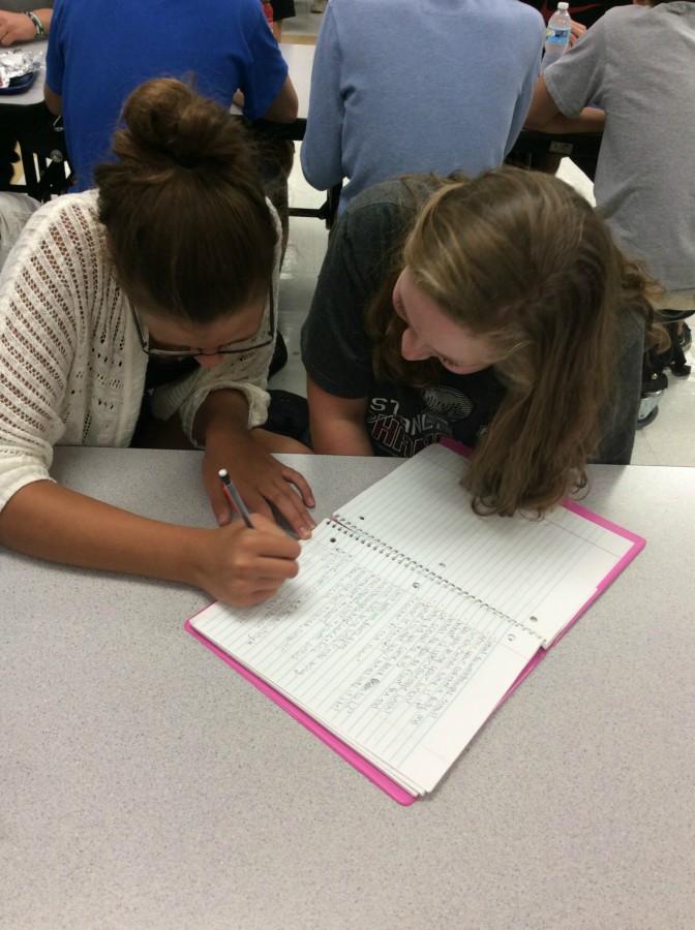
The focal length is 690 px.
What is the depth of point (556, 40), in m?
2.125
